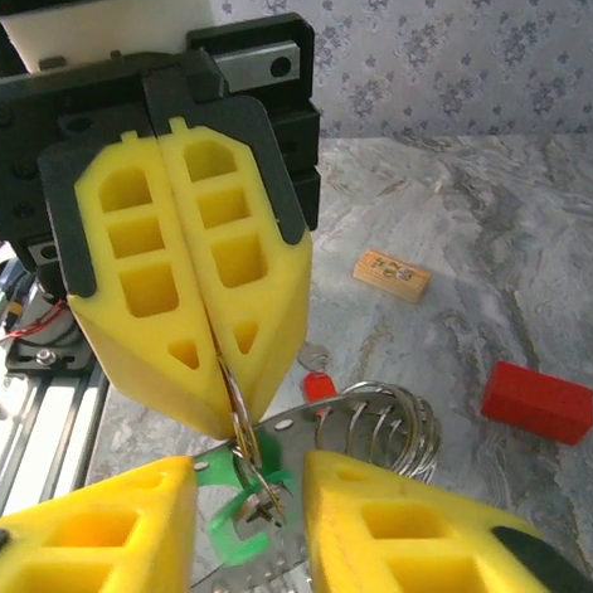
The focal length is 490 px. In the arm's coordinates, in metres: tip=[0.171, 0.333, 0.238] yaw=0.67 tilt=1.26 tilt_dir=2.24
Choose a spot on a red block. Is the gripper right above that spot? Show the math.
Red block: at (539, 402)
Spot straight below the gripper: (250, 485)
Offset right in the picture ~ 0.190 m
Offset up in the picture ~ 0.135 m
Picture right, in the arm's axes = (cos(yaw), sin(yaw)) = (cos(0.67), sin(0.67)) = (0.784, 0.621)
Picture up, in the arm's axes = (-sin(yaw), cos(yaw)) = (-0.621, 0.784)
Move = offset right * picture right + offset up * picture up = 0.190 * (0.784, 0.621) + 0.135 * (-0.621, 0.784) = (0.065, 0.224) m
Target = tip + move = (0.171, 0.333) + (0.065, 0.224) = (0.236, 0.557) m
Length of the move = sqrt(0.065**2 + 0.224**2) = 0.233 m
Lined up (within 0.02 m)? 0.233 >= 0.02, so no
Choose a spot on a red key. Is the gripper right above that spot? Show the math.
Red key: at (317, 385)
Spot straight below the gripper: (250, 485)
Offset right in the picture ~ 0.052 m
Offset up in the picture ~ 0.172 m
Picture right, in the arm's axes = (cos(yaw), sin(yaw)) = (cos(0.67), sin(0.67)) = (0.784, 0.621)
Picture up, in the arm's axes = (-sin(yaw), cos(yaw)) = (-0.621, 0.784)
Move = offset right * picture right + offset up * picture up = 0.052 * (0.784, 0.621) + 0.172 * (-0.621, 0.784) = (-0.066, 0.167) m
Target = tip + move = (0.171, 0.333) + (-0.066, 0.167) = (0.105, 0.500) m
Length of the move = sqrt((-0.066)**2 + 0.167**2) = 0.180 m
Lined up (within 0.02 m)? 0.180 >= 0.02, so no
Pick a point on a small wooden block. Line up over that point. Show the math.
Small wooden block: at (390, 273)
Spot straight below the gripper: (250, 485)
Offset right in the picture ~ 0.127 m
Offset up in the picture ~ 0.277 m
Picture right, in the arm's axes = (cos(yaw), sin(yaw)) = (cos(0.67), sin(0.67)) = (0.784, 0.621)
Picture up, in the arm's axes = (-sin(yaw), cos(yaw)) = (-0.621, 0.784)
Move = offset right * picture right + offset up * picture up = 0.127 * (0.784, 0.621) + 0.277 * (-0.621, 0.784) = (-0.072, 0.296) m
Target = tip + move = (0.171, 0.333) + (-0.072, 0.296) = (0.099, 0.629) m
Length of the move = sqrt((-0.072)**2 + 0.296**2) = 0.305 m
Lined up before moving (within 0.02 m)? 0.305 >= 0.02, so no
